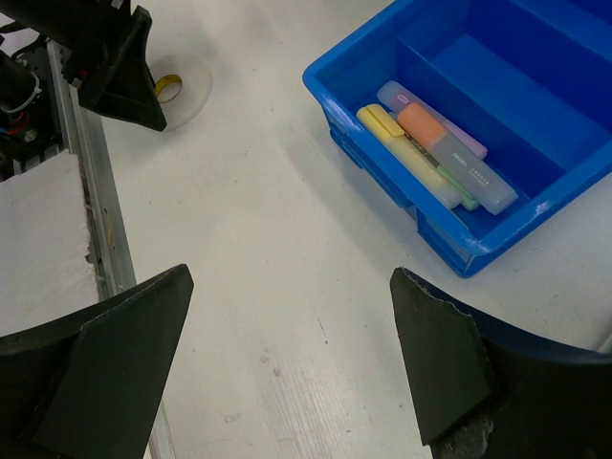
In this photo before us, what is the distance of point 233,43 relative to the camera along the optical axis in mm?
455

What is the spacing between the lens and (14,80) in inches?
18.68

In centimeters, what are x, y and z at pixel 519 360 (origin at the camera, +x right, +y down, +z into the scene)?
(3.7, 2.1, 6.3)

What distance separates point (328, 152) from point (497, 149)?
0.489 feet

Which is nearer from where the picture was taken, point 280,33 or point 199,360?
point 199,360

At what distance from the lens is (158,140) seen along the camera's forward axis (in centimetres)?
43.4

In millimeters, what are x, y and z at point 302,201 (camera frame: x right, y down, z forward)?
(-3, -32, 356)

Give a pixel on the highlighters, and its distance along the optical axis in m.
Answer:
(437, 154), 0.300 m

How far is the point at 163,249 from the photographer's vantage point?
0.381m

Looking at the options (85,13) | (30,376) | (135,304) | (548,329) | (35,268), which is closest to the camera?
(30,376)

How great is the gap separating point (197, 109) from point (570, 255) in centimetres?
39.0

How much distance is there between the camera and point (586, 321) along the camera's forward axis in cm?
26.3

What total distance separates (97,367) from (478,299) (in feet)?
0.891

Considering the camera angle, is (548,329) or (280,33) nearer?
(548,329)

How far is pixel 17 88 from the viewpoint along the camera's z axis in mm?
481

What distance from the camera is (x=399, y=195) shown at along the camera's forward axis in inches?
10.54

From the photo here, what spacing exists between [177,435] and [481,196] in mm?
312

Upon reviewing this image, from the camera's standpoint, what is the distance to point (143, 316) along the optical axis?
0.355 feet
